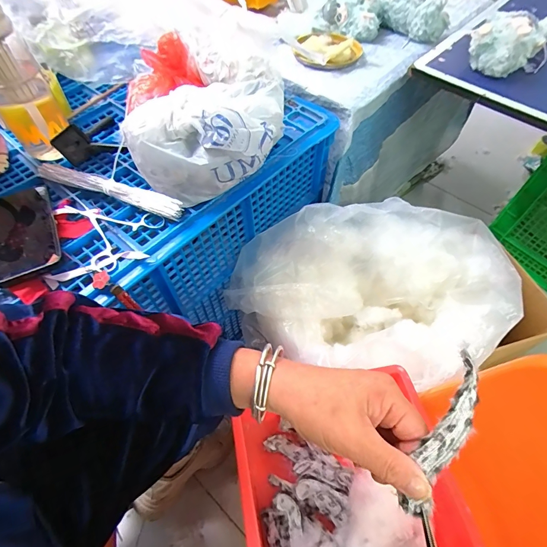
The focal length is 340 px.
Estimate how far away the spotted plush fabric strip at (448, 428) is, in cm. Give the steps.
Edge pixels: (476, 370), (406, 513)
Actual size ≈ 11.6 cm
Apparent size = sqrt((476 - 406)^2 + (513 - 370)^2) = 159 px
Distance = focal length * actual size / apparent size = 340 * 11.6 / 159 = 24.8 cm
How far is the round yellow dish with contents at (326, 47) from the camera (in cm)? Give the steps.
Edge pixels: (292, 50), (363, 50)
Actual size ≈ 15.0 cm
Apparent size = 363 - 292 = 71 px
Distance = focal length * actual size / apparent size = 340 * 15.0 / 71 = 71.8 cm
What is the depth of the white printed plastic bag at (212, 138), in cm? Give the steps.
Edge pixels: (130, 154), (283, 85)
Actual size ≈ 24.3 cm
Apparent size = sqrt((283 - 130)^2 + (154 - 85)^2) = 168 px
Distance = focal length * actual size / apparent size = 340 * 24.3 / 168 = 49.2 cm
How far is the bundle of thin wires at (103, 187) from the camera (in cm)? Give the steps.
Edge pixels: (38, 165), (182, 211)
Actual size ≈ 22.3 cm
Apparent size = sqrt((182 - 38)^2 + (211 - 165)^2) = 151 px
Distance = focal length * actual size / apparent size = 340 * 22.3 / 151 = 50.2 cm
